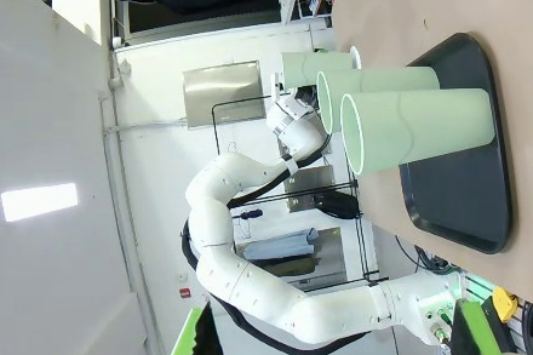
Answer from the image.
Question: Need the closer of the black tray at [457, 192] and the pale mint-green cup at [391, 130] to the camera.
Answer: the pale mint-green cup

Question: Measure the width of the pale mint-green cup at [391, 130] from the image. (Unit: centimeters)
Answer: 7.2 cm

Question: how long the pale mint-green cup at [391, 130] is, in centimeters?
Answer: 16.6 cm

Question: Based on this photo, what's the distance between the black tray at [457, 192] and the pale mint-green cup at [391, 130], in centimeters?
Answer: 20.6 cm

